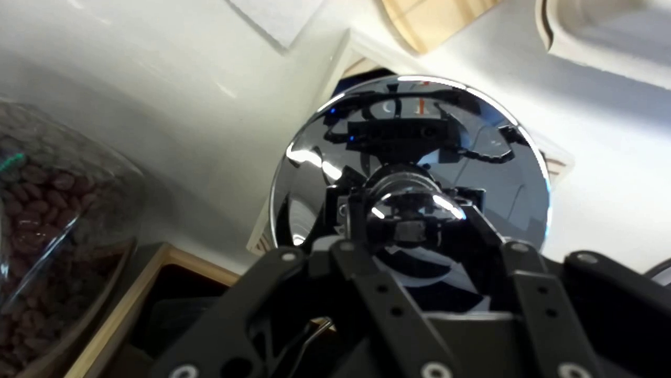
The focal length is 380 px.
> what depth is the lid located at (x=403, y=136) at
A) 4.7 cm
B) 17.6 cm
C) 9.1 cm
B)
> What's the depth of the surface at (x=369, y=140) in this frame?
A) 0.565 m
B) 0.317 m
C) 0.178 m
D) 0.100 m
C)
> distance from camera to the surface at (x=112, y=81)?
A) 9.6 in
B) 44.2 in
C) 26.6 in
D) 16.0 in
A)
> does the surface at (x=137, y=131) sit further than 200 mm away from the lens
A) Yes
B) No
A)
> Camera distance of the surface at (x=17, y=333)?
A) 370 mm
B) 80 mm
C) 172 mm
C)
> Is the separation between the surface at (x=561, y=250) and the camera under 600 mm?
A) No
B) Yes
B)
